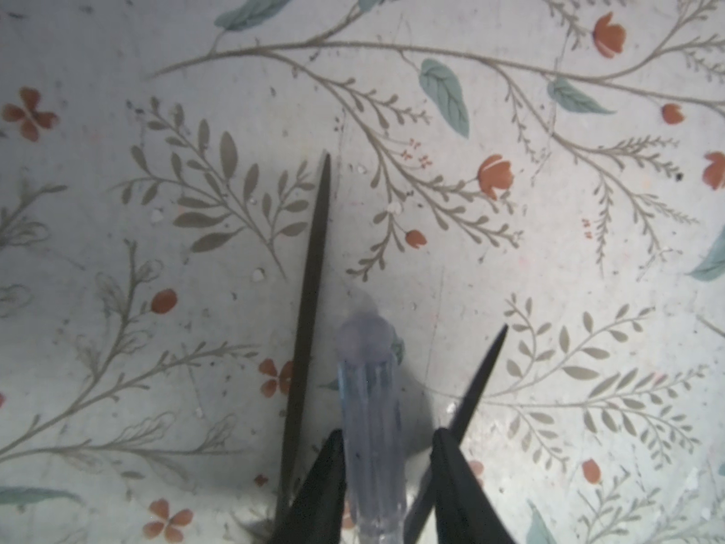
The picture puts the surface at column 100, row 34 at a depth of 88 millimeters.
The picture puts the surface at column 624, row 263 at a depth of 94 millimeters.
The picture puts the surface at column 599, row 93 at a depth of 89 millimeters.
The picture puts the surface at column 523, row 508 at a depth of 102 millimeters.
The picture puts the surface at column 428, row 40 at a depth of 88 millimeters.
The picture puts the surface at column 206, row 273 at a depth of 94 millimeters.
